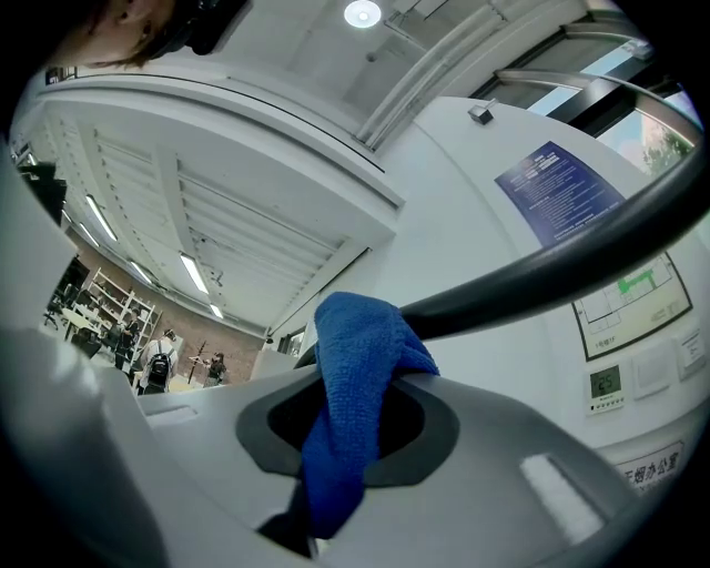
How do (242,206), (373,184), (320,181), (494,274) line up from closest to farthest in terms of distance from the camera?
(494,274) → (320,181) → (373,184) → (242,206)

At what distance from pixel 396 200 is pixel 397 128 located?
1992 millimetres

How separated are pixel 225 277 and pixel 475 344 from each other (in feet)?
11.001

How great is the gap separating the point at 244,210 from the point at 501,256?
1814 mm

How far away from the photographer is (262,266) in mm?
2092

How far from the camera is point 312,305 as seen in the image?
2149 millimetres

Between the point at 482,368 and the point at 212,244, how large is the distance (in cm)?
271.1

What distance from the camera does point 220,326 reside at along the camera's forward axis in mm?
4270

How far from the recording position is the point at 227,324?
4.304 m

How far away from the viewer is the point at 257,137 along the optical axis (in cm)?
72.4

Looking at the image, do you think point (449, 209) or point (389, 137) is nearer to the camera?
point (449, 209)

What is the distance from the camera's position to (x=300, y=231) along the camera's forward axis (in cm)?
149.1

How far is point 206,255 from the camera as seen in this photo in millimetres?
1992

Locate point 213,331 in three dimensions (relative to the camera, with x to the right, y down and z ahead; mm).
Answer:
(-4305, 1510, 4107)

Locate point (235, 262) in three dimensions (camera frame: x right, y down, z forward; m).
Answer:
(-1.690, -0.274, 2.079)

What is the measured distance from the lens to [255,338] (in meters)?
4.794

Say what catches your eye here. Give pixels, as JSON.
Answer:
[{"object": "blue cloth", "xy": [353, 401]}, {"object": "pole", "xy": [555, 267]}]

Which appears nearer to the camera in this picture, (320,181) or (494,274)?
(494,274)
